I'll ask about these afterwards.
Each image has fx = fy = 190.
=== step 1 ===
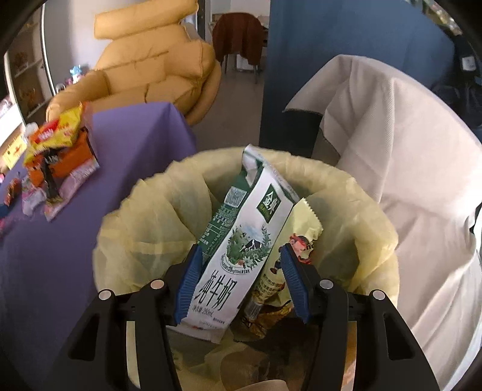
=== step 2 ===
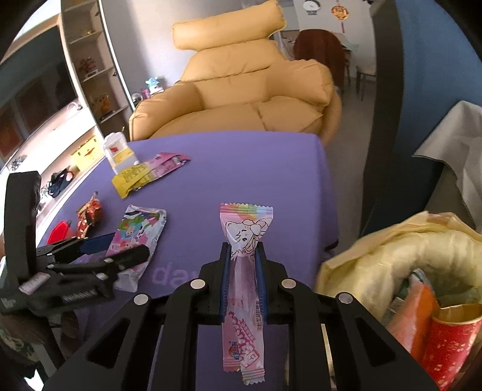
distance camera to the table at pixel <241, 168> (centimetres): 26
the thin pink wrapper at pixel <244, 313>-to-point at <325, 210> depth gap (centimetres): 10
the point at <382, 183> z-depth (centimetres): 44
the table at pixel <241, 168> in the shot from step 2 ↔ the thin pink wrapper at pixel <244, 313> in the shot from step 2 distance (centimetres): 20
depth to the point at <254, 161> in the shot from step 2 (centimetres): 27
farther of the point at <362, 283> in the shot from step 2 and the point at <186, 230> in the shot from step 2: point at <186, 230> in the shot from step 2
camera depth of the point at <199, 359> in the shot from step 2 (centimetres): 11
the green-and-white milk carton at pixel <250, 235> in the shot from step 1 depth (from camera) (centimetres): 14
